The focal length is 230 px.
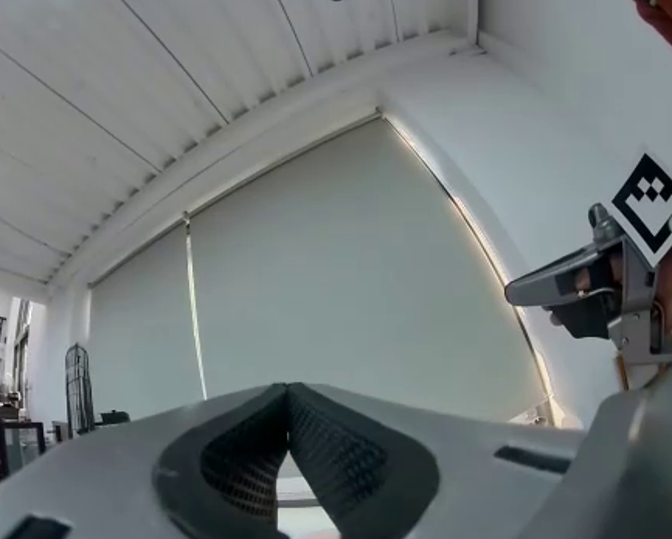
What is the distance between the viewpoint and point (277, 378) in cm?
115.7

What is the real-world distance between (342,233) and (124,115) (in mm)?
1643

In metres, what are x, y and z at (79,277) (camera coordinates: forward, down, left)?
(1.513, 0.083, 2.571)

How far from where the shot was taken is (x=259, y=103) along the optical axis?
4.787ft

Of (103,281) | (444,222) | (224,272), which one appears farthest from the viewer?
(103,281)

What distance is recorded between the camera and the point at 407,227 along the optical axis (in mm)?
1263

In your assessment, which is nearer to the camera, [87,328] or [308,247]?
[308,247]

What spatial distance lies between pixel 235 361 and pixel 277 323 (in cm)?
34.8

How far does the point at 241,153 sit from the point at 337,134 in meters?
0.700

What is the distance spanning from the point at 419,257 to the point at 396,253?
11.9 centimetres

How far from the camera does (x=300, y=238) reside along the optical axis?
1362 millimetres

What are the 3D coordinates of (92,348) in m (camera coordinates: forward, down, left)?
(1.483, 0.824, 2.368)

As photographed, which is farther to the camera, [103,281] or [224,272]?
[103,281]

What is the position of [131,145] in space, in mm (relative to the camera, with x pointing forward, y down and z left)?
(1162, -929, 1426)

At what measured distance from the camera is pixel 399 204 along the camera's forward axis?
51.49 inches

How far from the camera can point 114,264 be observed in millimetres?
1605

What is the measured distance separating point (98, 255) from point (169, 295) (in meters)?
1.021

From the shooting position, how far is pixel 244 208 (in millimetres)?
1515

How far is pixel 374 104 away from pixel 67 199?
247.1cm

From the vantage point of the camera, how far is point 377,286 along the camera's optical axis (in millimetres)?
1207

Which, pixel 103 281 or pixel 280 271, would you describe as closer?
pixel 280 271

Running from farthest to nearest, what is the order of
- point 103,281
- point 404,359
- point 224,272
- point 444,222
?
1. point 103,281
2. point 224,272
3. point 444,222
4. point 404,359

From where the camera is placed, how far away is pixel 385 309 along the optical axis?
1167mm
